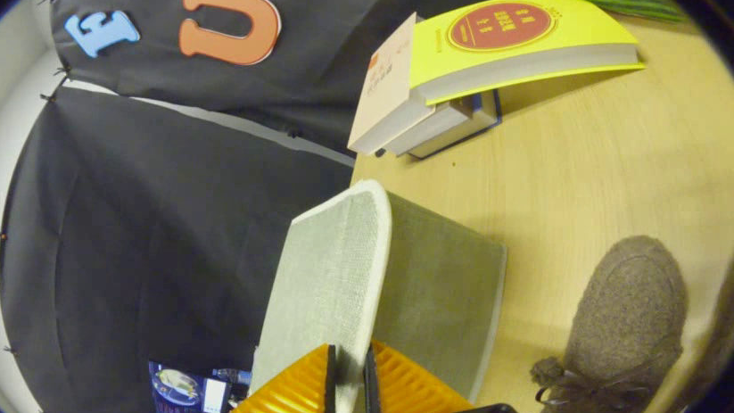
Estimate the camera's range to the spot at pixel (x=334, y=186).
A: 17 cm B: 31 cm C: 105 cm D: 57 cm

C

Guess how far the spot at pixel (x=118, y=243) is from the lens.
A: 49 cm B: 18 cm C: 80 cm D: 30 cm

C

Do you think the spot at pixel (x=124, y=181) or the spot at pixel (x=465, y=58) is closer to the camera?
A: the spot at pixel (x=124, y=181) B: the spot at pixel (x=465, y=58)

B

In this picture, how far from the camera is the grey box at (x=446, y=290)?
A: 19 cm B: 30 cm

A

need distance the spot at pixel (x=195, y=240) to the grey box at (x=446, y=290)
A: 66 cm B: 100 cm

B

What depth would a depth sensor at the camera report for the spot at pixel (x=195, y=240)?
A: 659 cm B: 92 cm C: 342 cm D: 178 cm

B

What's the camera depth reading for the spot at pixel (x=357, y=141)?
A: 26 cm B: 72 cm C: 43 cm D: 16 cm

C

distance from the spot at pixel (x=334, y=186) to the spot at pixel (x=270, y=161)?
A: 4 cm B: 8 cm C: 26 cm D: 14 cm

C

